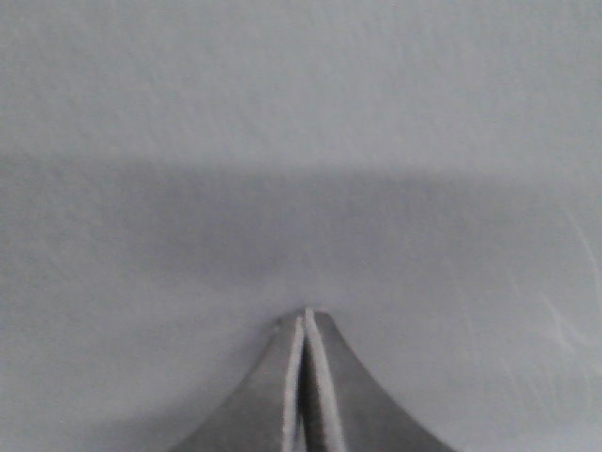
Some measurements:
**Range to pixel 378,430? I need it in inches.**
The depth is 2.6 inches.

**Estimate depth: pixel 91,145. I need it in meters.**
The camera is 0.102 meters from pixel 91,145.

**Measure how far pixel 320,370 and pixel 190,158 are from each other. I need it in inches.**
My estimate is 2.2 inches.

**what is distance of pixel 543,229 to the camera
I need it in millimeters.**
123 millimeters from the camera.

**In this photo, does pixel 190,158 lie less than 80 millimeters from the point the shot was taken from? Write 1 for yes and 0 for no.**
0

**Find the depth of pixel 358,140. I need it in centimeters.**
11.3 centimeters from the camera.

